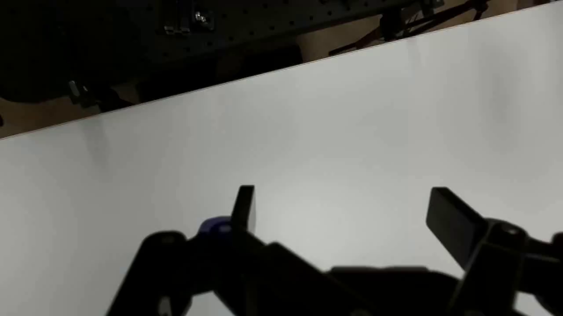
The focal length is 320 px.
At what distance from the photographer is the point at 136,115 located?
45.2 cm

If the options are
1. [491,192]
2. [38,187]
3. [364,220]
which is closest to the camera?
[38,187]

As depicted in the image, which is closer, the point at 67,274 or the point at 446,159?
the point at 67,274

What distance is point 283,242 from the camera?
0.521 m

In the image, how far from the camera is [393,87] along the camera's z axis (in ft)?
1.756

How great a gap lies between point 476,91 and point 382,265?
349 mm

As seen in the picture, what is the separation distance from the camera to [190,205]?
48.1cm

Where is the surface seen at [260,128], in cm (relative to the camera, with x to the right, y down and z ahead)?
(-3.5, -4.8, 49.3)

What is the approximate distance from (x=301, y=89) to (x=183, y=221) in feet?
0.883

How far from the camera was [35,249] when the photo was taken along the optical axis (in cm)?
44.3

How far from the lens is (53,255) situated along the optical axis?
0.449 meters

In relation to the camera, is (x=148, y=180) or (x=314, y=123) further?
(x=314, y=123)

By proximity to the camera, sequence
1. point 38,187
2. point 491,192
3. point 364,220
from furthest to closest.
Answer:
point 491,192
point 364,220
point 38,187

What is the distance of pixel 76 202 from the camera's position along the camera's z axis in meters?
0.447

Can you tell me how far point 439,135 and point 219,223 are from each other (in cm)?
53.9

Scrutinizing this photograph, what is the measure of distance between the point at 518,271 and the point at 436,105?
1.720 ft

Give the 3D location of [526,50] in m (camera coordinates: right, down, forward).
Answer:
(0.441, -0.198, 0.587)

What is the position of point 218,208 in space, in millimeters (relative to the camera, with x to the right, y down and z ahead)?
(-99, 74, 491)

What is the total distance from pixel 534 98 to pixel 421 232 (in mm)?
329

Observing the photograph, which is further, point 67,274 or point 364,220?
point 364,220

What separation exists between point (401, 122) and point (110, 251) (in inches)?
19.51

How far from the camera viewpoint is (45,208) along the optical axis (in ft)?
1.441

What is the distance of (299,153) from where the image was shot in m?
0.511
